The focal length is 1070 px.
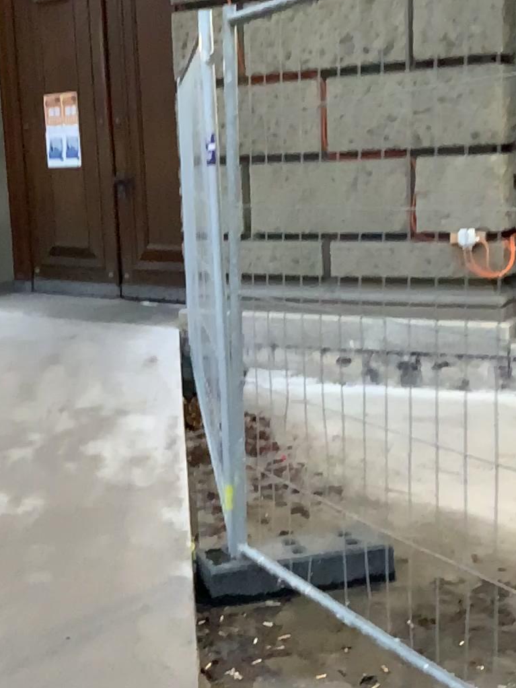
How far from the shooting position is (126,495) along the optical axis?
439 centimetres

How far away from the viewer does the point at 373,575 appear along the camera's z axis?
3.26 meters

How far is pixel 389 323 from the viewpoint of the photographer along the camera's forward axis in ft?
9.43

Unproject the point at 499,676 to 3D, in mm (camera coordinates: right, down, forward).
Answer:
(631, 868, 2851)

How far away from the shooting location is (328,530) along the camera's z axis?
3.71m

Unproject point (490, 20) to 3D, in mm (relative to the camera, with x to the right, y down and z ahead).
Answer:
(516, -720, 2383)

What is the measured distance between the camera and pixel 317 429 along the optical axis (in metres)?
3.23

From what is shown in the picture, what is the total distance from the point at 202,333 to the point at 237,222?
0.44 m

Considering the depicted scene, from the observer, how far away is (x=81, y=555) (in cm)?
382

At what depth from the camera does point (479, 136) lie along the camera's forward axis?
246 cm

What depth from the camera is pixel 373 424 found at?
2.98 m

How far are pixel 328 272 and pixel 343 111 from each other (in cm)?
46

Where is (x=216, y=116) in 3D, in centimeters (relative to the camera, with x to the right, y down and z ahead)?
(-13, -75, 352)

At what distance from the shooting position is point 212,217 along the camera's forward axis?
141 inches
